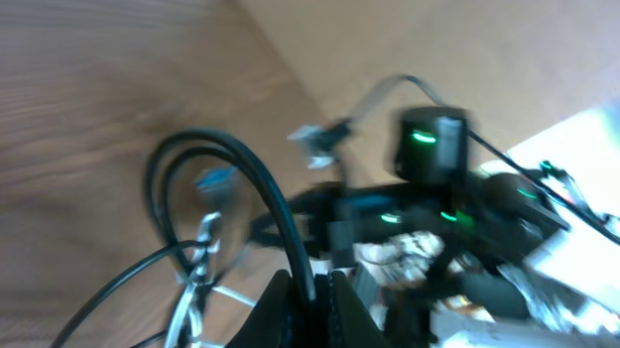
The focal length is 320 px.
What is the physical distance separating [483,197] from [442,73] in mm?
606

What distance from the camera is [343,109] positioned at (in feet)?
2.964

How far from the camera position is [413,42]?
78.0 centimetres

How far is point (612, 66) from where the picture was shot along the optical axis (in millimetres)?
675

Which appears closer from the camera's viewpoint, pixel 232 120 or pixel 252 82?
pixel 232 120

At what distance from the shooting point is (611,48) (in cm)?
66.3

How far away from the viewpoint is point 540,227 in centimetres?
25.2

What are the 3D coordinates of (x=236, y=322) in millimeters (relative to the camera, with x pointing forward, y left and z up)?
(396, 91, -184)

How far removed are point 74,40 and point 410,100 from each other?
2.304 ft

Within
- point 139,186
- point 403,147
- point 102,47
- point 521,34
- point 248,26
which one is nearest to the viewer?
point 403,147

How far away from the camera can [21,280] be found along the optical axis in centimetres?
27.1

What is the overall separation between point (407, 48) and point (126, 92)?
0.633 m

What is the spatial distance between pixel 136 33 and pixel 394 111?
0.610 metres

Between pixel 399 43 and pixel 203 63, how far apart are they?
0.471 meters

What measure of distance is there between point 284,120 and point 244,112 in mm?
122

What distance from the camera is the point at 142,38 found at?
1.724ft

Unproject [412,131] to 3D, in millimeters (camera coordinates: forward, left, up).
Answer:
(261, -83, 35)

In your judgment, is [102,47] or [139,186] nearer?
[139,186]

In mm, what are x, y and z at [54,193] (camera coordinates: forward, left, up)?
(320, 255, -20)

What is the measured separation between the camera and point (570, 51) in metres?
0.685

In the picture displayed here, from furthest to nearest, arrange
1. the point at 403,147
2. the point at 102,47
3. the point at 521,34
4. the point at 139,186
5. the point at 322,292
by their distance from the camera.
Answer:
the point at 521,34 → the point at 102,47 → the point at 139,186 → the point at 403,147 → the point at 322,292

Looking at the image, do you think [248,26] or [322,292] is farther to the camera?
[248,26]

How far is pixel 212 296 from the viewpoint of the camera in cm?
39.2
